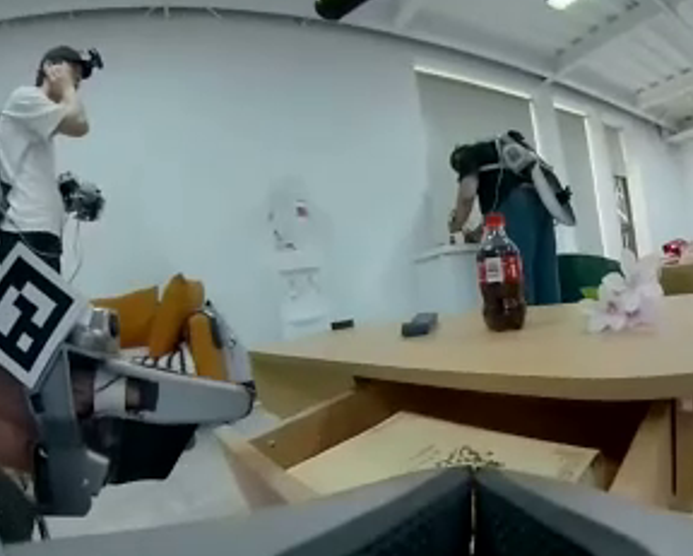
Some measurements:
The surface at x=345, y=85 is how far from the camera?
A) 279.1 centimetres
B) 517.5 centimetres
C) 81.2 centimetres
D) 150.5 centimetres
A)
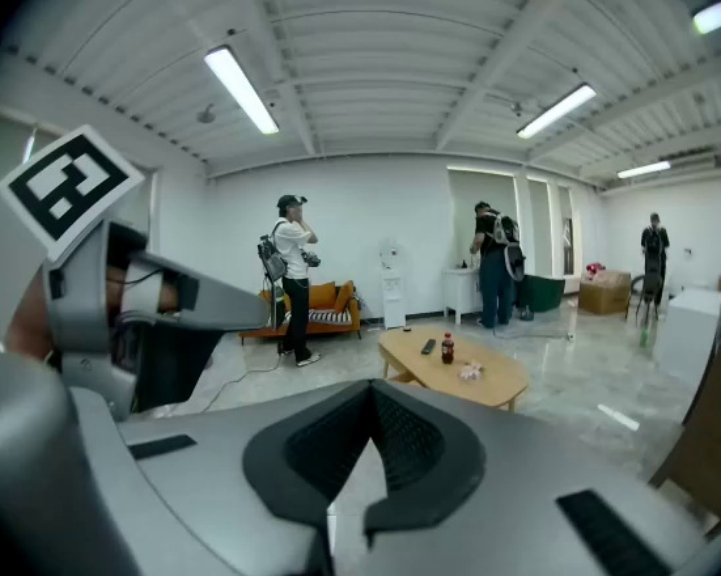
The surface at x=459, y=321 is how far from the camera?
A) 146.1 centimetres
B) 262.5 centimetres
B)
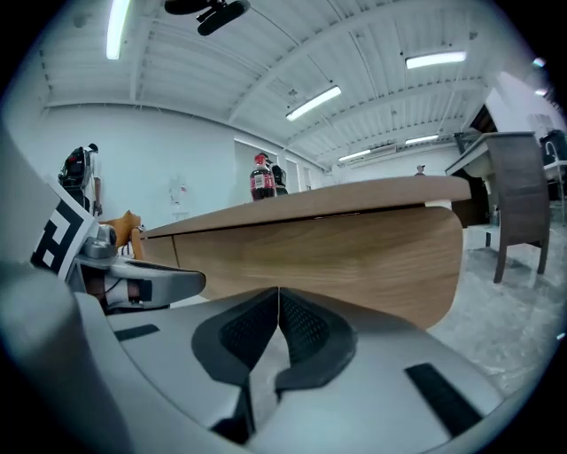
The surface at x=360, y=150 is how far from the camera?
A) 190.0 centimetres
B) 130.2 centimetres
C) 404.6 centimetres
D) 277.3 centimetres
C)
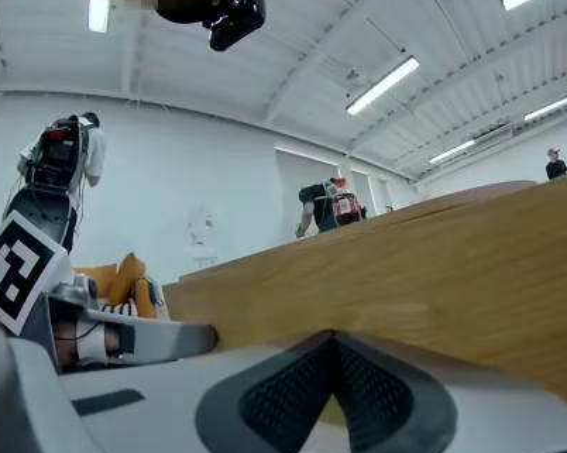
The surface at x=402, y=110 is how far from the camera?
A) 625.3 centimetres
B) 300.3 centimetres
B)
